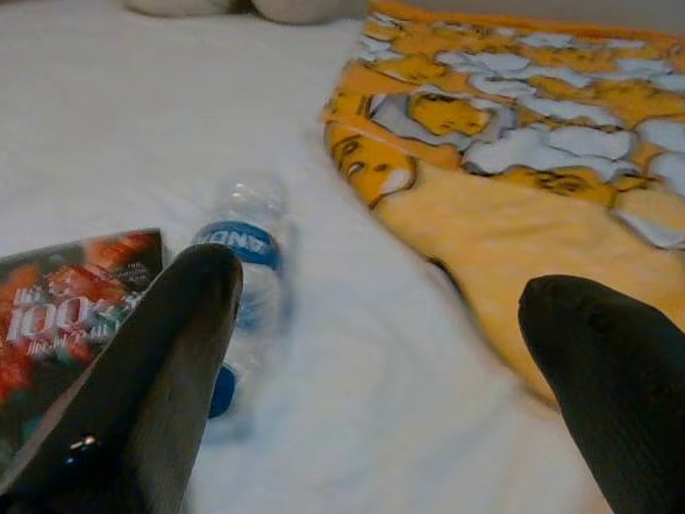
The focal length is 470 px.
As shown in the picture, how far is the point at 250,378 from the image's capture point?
0.254 metres

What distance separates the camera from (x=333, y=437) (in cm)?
23.4

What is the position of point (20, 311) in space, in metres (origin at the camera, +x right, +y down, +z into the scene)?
(-0.189, 0.032, 0.277)

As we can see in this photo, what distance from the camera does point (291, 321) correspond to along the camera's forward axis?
289 mm

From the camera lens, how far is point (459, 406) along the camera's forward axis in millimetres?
252

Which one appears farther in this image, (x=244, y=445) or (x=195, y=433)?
(x=244, y=445)

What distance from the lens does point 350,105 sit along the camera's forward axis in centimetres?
56.2

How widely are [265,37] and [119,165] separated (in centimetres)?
51.9

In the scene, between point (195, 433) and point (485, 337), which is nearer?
point (195, 433)

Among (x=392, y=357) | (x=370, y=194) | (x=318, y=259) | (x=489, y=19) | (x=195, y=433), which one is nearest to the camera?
(x=195, y=433)

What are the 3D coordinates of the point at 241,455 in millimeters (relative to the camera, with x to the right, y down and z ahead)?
(-48, 94, 225)

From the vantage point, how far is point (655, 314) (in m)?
0.076

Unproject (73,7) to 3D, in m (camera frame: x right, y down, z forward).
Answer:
(-0.549, -0.510, 0.955)

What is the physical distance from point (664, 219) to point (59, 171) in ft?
1.750

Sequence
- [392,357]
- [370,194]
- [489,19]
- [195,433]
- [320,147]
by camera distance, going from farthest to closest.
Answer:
[489,19] > [320,147] > [370,194] > [392,357] > [195,433]

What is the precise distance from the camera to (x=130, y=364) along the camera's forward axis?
63 mm

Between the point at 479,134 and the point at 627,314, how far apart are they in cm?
47.9

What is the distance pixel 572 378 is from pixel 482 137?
469 millimetres

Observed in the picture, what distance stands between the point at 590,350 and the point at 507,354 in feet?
0.668

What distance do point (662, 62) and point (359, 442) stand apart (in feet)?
3.081

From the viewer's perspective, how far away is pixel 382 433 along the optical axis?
0.781 ft

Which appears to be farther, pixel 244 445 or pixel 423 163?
pixel 423 163

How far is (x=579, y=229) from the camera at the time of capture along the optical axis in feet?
1.133
